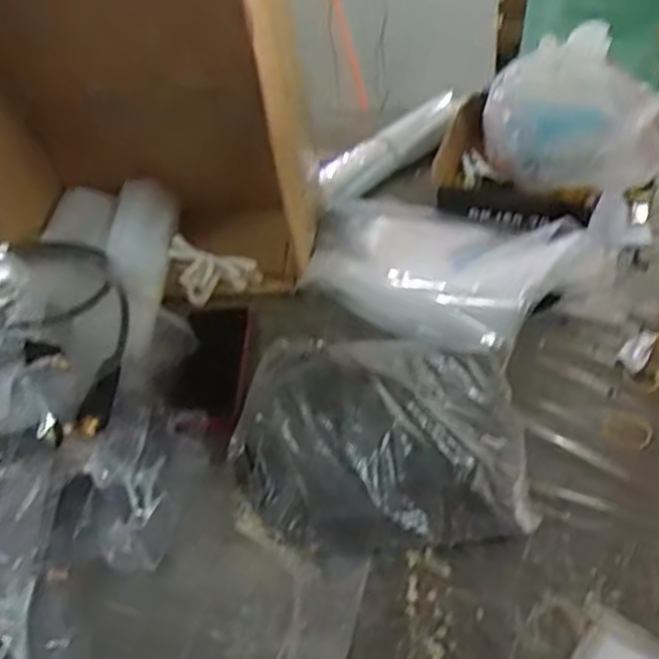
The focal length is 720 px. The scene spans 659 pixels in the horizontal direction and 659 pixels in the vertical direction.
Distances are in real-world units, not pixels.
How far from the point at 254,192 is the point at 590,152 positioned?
1.501 ft

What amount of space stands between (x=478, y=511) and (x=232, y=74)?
0.661 m

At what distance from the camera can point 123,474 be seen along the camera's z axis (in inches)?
24.63

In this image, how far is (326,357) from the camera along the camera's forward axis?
697mm

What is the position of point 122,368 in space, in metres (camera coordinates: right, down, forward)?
(-0.204, 0.039, 0.715)

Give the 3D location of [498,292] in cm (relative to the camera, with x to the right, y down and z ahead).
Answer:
(17.5, -3.9, 75.4)

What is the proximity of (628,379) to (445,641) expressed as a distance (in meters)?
0.326

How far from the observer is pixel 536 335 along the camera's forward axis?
0.776 metres

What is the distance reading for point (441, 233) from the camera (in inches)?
39.52

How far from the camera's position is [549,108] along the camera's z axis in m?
0.842

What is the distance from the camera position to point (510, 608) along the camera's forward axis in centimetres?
57.5

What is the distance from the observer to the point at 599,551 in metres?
0.602

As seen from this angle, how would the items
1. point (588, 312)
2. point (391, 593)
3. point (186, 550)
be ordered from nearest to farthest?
point (391, 593) → point (186, 550) → point (588, 312)

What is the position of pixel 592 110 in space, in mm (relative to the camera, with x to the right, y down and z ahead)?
(302, -251, 834)

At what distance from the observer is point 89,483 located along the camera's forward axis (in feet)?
2.038

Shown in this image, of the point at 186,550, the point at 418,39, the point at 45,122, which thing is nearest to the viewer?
the point at 186,550

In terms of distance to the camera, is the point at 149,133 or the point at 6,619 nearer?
the point at 6,619

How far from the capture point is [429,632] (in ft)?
1.861

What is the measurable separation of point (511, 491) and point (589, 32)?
0.589 metres

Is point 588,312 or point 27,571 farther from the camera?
point 588,312

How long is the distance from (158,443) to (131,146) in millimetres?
469

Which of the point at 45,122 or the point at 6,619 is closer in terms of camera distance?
the point at 6,619

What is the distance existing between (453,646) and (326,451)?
0.185 metres
